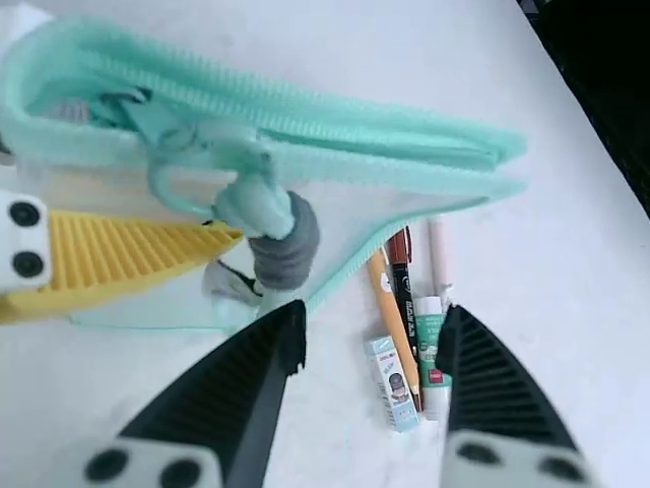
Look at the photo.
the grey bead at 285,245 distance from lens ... 11.7cm.
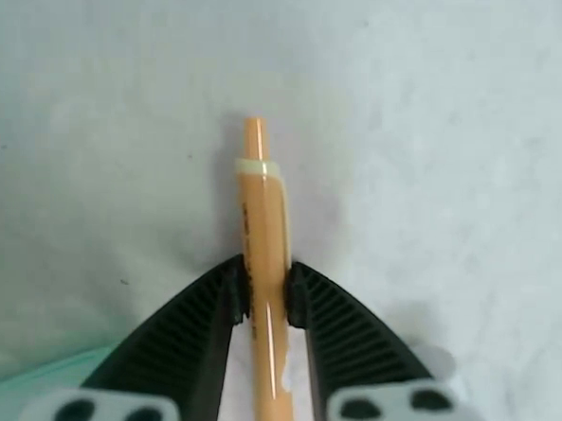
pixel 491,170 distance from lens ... 15.0cm.
